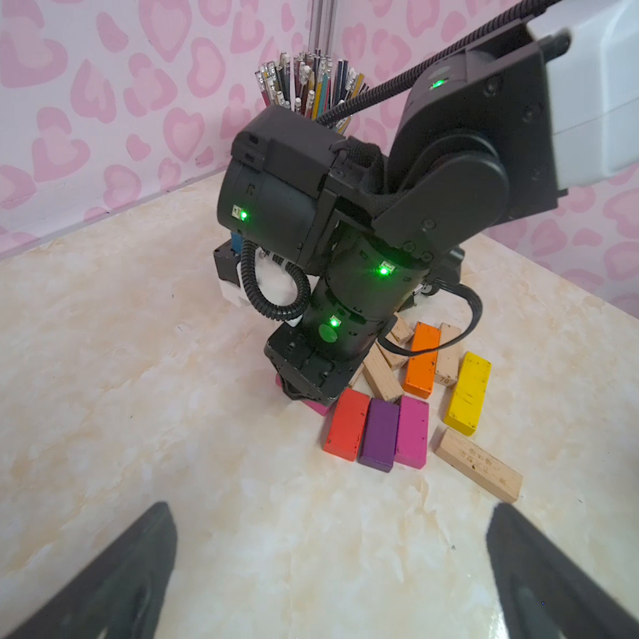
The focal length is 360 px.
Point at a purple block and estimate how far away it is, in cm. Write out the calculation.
Pixel: (380, 434)
Endpoints: (373, 468), (388, 402)
Size in pixels = √((388 - 373)² + (468 - 402)²) = 68 px
Actual size ≈ 6.0 cm
Distance = focal length × actual size / size in pixels = 360 × 6.0 / 68 = 31.8 cm
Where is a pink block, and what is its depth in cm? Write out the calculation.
Pixel: (412, 431)
Endpoints: (409, 466), (416, 399)
Size in pixels = √((416 - 409)² + (466 - 399)²) = 67 px
Actual size ≈ 6.1 cm
Distance = focal length × actual size / size in pixels = 360 × 6.1 / 67 = 32.8 cm
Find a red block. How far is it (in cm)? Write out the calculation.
Pixel: (349, 423)
Endpoints: (338, 456), (358, 392)
Size in pixels = √((358 - 338)² + (456 - 392)²) = 67 px
Actual size ≈ 6.1 cm
Distance = focal length × actual size / size in pixels = 360 × 6.1 / 67 = 32.8 cm
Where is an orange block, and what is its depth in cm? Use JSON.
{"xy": [422, 359], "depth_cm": 39.3}
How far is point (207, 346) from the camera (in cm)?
37.9
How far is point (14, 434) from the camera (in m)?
0.29
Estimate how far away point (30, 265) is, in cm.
41.0
